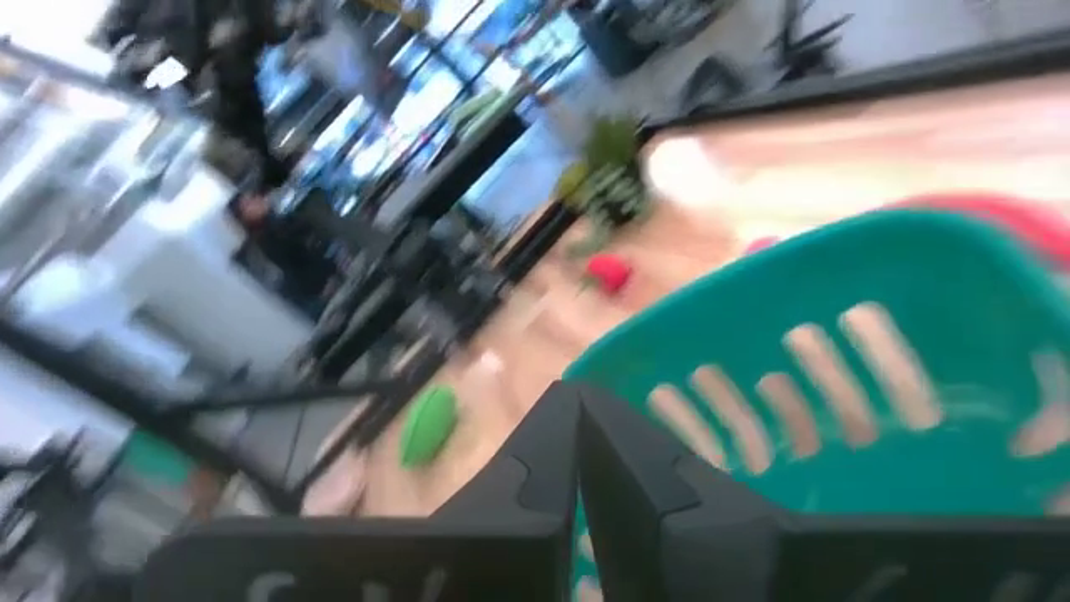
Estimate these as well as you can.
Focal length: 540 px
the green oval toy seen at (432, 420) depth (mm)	579
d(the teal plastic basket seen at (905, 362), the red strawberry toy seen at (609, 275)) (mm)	293
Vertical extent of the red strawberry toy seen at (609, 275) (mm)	26
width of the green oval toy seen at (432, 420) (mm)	48
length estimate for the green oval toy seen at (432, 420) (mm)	87
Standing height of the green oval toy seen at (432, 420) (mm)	38
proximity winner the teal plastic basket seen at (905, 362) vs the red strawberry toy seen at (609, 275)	teal plastic basket
